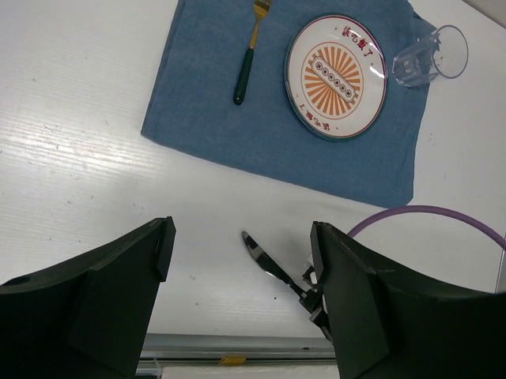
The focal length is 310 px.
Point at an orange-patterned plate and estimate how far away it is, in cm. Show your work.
Location: (334, 69)
Endpoints: (322, 17), (350, 137)
Size in the image = √((350 - 322)² + (137 - 17)²) = 123 px
Actual size ≈ 19.4 cm
Depth = focal length × actual size / size in the image = 310 × 19.4 / 123 = 48.9 cm
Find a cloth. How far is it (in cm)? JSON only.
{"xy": [258, 137], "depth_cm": 46.5}
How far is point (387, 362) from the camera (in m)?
0.074
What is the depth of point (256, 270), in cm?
48.2
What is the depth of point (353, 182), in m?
0.534
